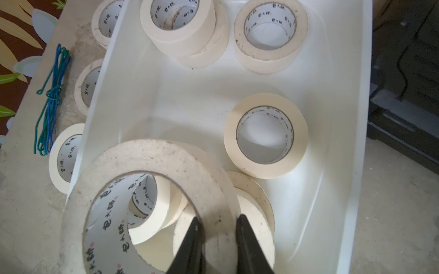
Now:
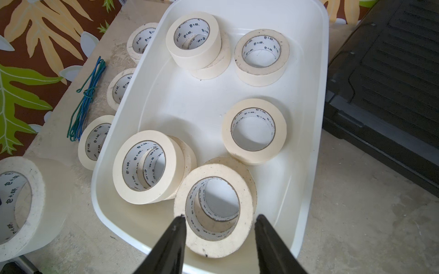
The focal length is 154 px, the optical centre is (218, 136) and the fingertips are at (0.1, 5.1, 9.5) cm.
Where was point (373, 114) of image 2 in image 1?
[433, 114]
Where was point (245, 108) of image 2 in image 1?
[254, 107]
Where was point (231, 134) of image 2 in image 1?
[237, 142]
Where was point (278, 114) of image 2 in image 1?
[296, 114]
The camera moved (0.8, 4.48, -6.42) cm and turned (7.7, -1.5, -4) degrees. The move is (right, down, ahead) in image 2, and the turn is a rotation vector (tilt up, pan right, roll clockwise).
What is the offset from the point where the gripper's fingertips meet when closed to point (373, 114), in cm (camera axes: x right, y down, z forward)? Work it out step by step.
In image 1: (433, 114)
Lens distortion: small
Corrected for the turn = (433, 114) rotated by (-7.7, 1.5, 4) degrees = (445, 150)
Disparity in x = 445 - 373 = 72 px
Pixels from centre = 445 - 218 = 227 px
Depth = (focal length × move right - pixels from centre × move ahead) / disparity = (154 × 0.8 - 227 × (-6.42)) / 72 = (123.2 - (-1457.34)) / 72 = 1580.54 / 72 = 22.0 cm
Right of the camera ≈ 22.2 cm
Down from the camera ≈ -2.9 cm
Offset = (right, down, depth) - fingertips = (22.2, -2.9, 22.0) - (0.1, 5.1, 9.5) = (22.1, -8.0, 12.5) cm
Is that point where the fingertips would close? no
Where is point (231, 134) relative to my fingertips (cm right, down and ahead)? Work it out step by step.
In image 1: (237, 142)
Lens distortion: small
Corrected for the turn = (237, 142) rotated by (-7.7, 1.5, 4) degrees = (240, 164)
Disparity in y = 164 - 134 = 30 px
Pixels from centre = 164 - 136 = 28 px
Depth = (focal length × move down - pixels from centre × move ahead) / disparity = (154 × 4.48 - 28 × (-6.42)) / 30 = (689.92 - (-179.76)) / 30 = 869.68 / 30 = 29.0 cm
Right of the camera ≈ 2.6 cm
Down from the camera ≈ -0.5 cm
Offset = (right, down, depth) - fingertips = (2.6, -0.5, 29.0) - (0.1, 5.1, 9.5) = (2.5, -5.6, 19.5) cm
Is that point where the fingertips would close? no
